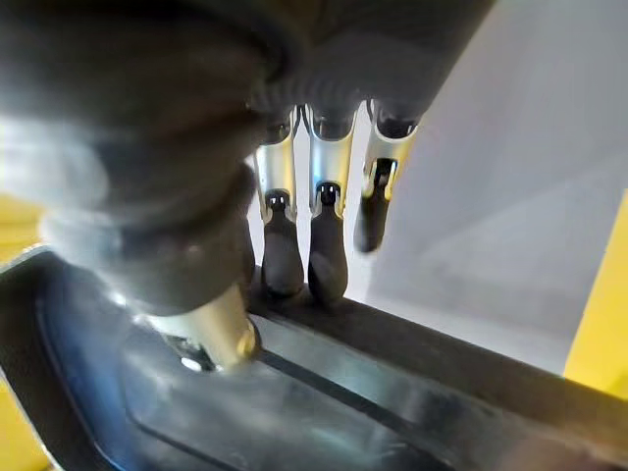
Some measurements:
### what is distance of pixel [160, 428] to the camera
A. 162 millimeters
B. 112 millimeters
A

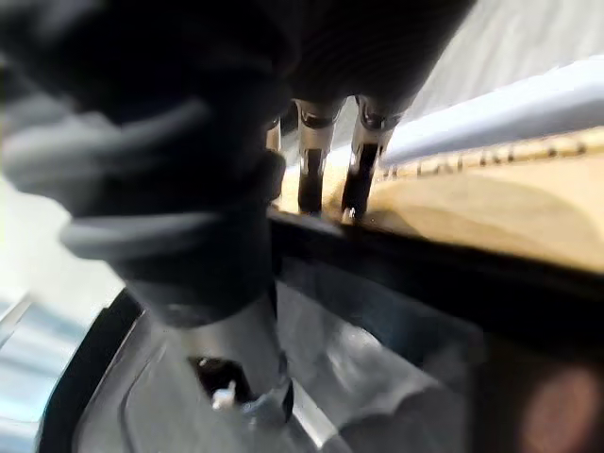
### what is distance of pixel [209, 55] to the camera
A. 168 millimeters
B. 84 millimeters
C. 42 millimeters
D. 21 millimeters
C

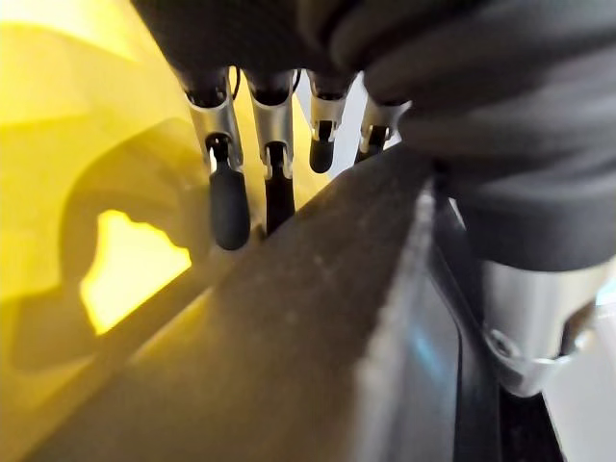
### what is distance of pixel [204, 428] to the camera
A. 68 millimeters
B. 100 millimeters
A

